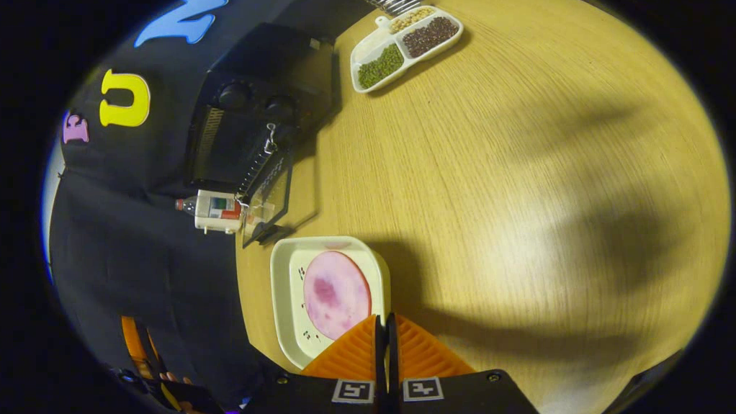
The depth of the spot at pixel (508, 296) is 11.2 cm.
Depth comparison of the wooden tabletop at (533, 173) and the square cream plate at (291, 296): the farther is the square cream plate.
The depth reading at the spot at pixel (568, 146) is 9.5 cm.
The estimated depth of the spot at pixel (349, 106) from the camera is 28.0 cm.
